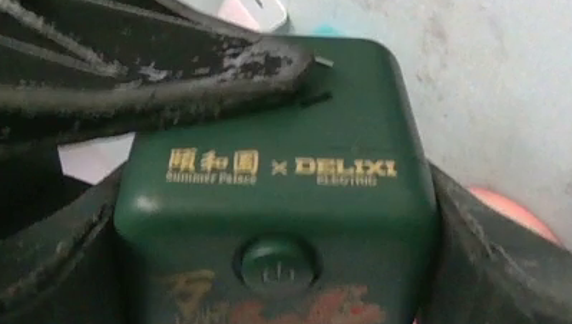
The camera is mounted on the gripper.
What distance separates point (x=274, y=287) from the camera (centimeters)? 10.8 cm
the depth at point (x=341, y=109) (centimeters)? 11.8 cm
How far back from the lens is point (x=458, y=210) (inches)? 4.2 in
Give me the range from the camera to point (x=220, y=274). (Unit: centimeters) 9.9 cm
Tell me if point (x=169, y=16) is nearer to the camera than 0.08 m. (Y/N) N
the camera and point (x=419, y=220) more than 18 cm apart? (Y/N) N
